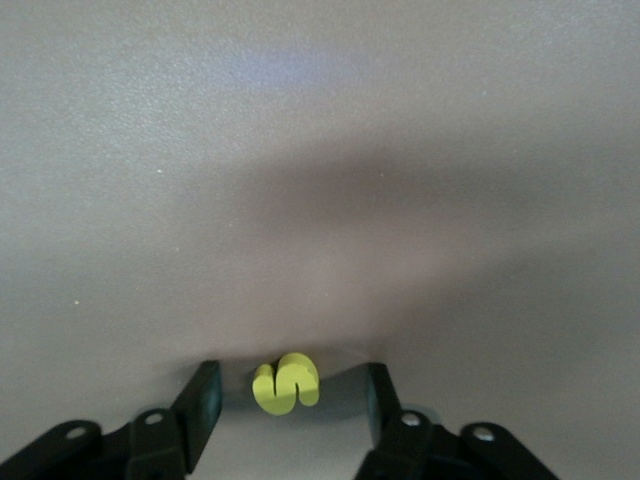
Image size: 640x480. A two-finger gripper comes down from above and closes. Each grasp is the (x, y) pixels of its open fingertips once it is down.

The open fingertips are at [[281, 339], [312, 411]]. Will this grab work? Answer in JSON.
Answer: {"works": true}

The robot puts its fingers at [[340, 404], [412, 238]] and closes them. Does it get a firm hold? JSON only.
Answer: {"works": false, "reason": "misses"}

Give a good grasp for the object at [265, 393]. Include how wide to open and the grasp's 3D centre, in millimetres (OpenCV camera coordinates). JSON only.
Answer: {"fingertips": [[268, 333], [305, 422]], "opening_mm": 42, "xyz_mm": [-14, 54, 151]}

